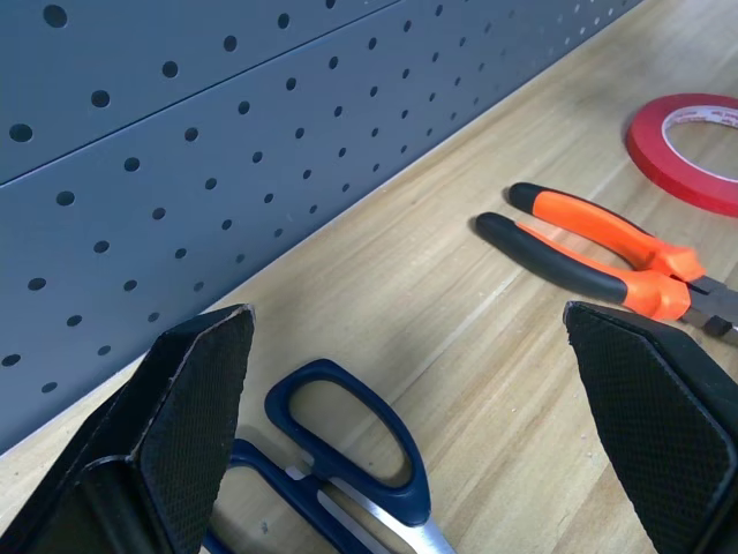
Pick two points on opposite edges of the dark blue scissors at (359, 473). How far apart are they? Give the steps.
Real size ≈ 5.1 cm
Endpoints: (317, 530), (400, 420)
Apparent size = √((400 - 317)² + (530 - 420)²) = 138 px
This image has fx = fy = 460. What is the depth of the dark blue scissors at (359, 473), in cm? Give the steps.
Distance = focal length × real size / apparent size = 460 × 5.1 / 138 = 17.0 cm
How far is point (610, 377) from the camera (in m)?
0.083
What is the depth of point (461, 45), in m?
0.269
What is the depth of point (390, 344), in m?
0.217
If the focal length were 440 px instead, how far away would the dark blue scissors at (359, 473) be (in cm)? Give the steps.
Distance = focal length × real size / apparent size = 440 × 5.1 / 138 = 16.3 cm
